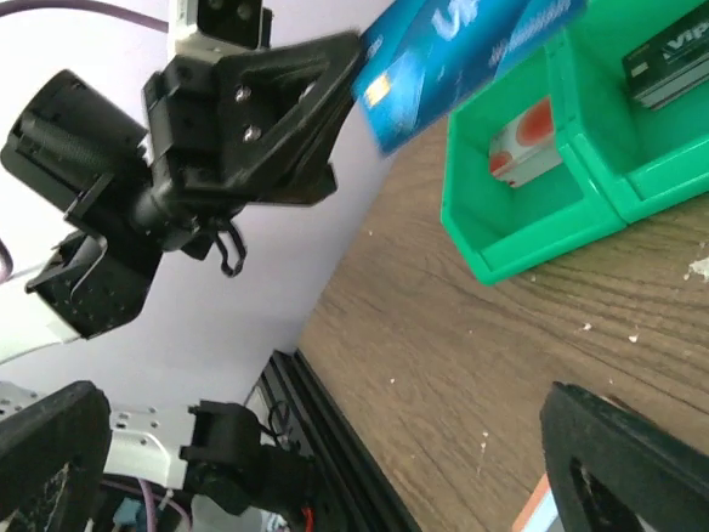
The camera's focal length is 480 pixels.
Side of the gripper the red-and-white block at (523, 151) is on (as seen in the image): right
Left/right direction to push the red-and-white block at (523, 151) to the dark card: right.
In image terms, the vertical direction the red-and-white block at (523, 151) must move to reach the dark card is up.
